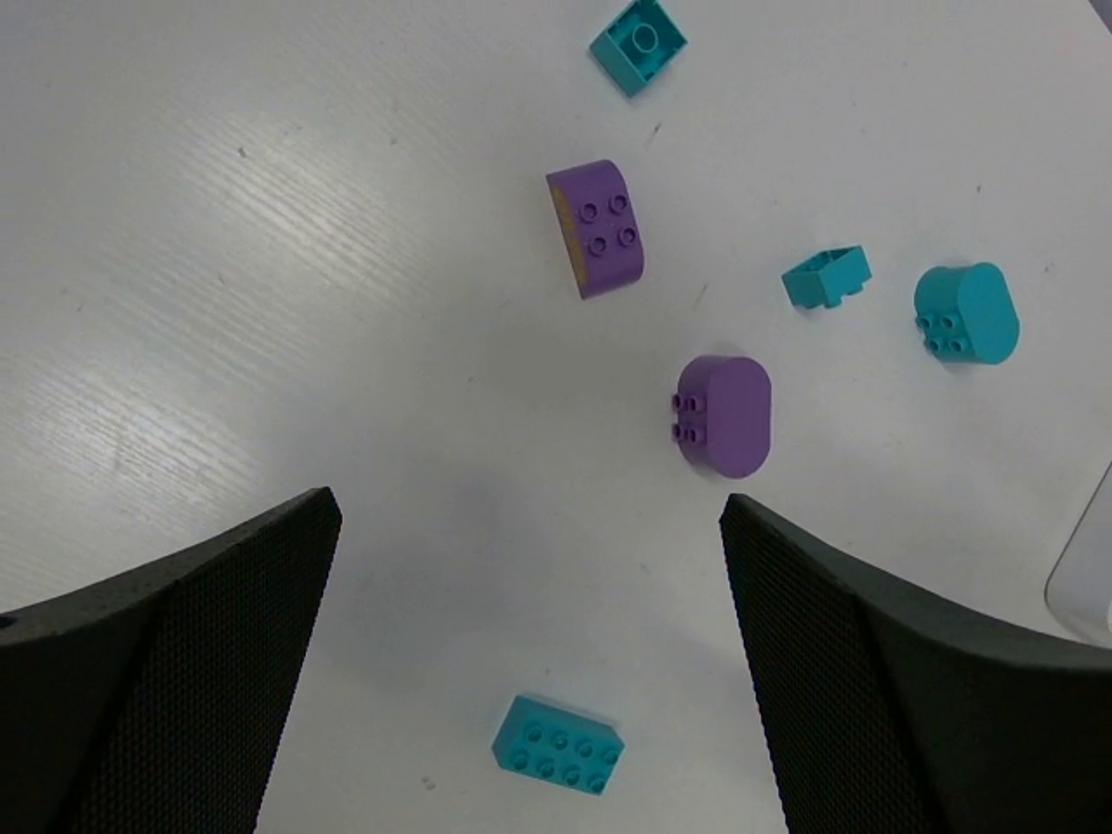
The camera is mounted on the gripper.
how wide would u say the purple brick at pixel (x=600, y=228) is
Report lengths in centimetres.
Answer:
3.5 cm
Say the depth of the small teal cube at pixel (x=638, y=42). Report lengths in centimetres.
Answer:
32.4 cm
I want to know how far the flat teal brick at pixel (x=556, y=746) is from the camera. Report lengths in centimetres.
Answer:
34.9 cm
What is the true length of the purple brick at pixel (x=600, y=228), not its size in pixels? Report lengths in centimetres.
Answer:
6.0 cm
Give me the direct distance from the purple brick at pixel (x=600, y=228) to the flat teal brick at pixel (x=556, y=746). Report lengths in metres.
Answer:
0.261 m
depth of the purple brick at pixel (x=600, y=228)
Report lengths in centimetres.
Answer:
32.1 cm
